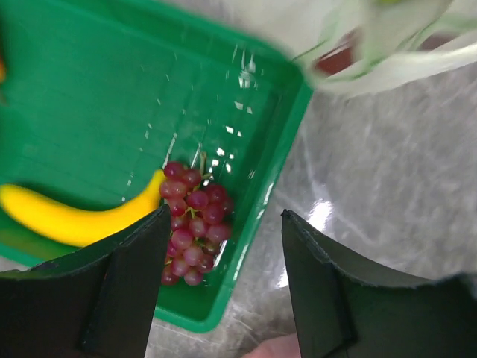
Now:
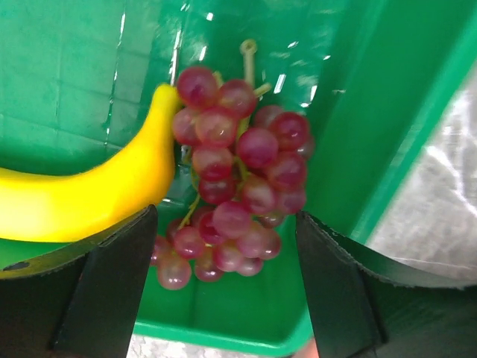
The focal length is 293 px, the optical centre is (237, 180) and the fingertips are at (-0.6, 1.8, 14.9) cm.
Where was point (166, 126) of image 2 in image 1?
[157, 189]
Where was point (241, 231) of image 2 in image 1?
[186, 245]
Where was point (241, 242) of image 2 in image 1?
[185, 253]
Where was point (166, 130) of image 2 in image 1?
[156, 191]
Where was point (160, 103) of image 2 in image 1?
[156, 178]
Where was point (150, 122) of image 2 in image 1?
[148, 187]
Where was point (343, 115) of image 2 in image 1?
[252, 193]
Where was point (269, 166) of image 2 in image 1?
[203, 210]
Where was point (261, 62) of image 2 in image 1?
[208, 162]
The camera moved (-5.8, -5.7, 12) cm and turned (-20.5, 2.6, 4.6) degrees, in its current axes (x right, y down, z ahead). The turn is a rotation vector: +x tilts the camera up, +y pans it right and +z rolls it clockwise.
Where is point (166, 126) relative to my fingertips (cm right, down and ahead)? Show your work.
Match in image 1: (157, 189)
Lens distortion: small
Corrected for the turn = (157, 189) rotated by (20.5, -2.6, -4.6) degrees = (134, 88)
Parallax in y = 88 - 126 = -38 px
Pixels from centre = 88 - 180 = -92 px
Depth = (focal length × move down - pixels from centre × move ahead) / parallax = (293 × (-5.7) - (-92) × 12) / (-38) = (-1670.1 - (-1104)) / (-38) = -566.1 / (-38) = 14.9 cm
Right of the camera = (x - centre x) × depth / focal length = (166 - 237) × 14.9 / 293 = -3.6 cm
Down from the camera = (y - centre y) × depth / focal length = (126 - 180) × 14.9 / 293 = -2.7 cm
Offset = (right, down, depth) - fingertips = (-3.6, -2.7, 14.9) - (-0.6, 1.8, 14.9) = (-3.0, -4.5, 0.0) cm
Between the fingers? no
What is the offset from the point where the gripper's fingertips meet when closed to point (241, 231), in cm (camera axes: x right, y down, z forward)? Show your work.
Match in image 1: (186, 245)
Lens distortion: small
Corrected for the turn = (186, 245) rotated by (20.5, -2.6, -4.6) degrees = (174, 143)
Parallax in y = 143 - 231 = -88 px
Pixels from centre = 143 - 180 = -37 px
Depth = (focal length × move down - pixels from centre × move ahead) / parallax = (293 × (-5.7) - (-37) × 12) / (-88) = (-1670.1 - (-444)) / (-88) = -1226.1 / (-88) = 13.9 cm
Right of the camera = (x - centre x) × depth / focal length = (241 - 237) × 13.9 / 293 = 0.2 cm
Down from the camera = (y - centre y) × depth / focal length = (231 - 180) × 13.9 / 293 = 2.4 cm
Offset = (right, down, depth) - fingertips = (0.2, 2.4, 13.9) - (-0.6, 1.8, 14.9) = (0.8, 0.6, -1.0) cm
Between the fingers? yes
